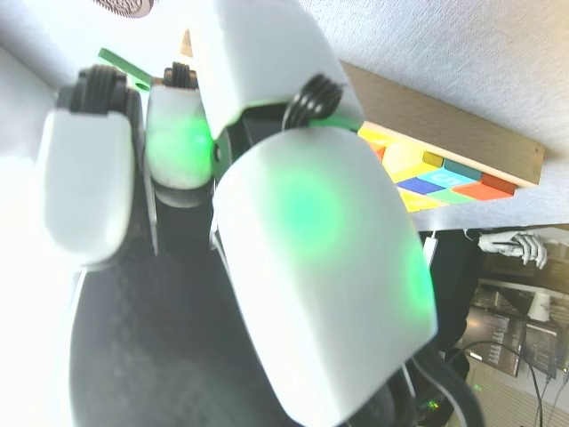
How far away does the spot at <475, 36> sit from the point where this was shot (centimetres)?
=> 12.0
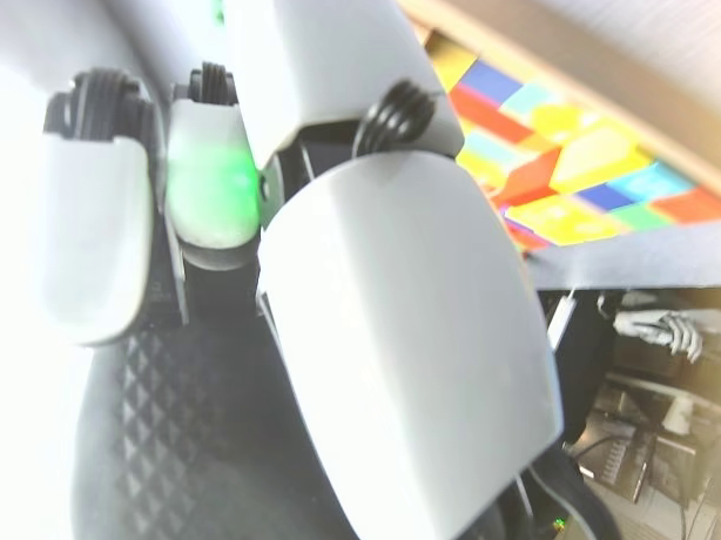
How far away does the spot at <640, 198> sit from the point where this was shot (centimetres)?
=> 21.5
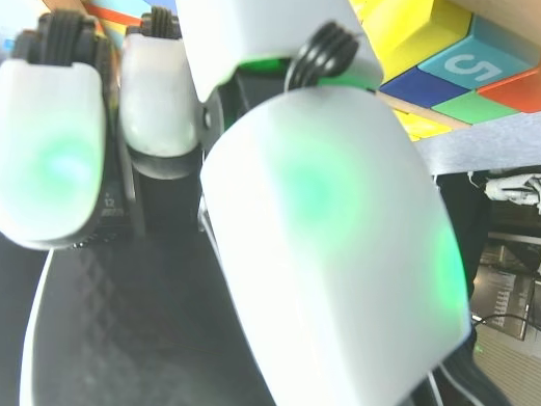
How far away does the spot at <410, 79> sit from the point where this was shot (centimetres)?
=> 13.5
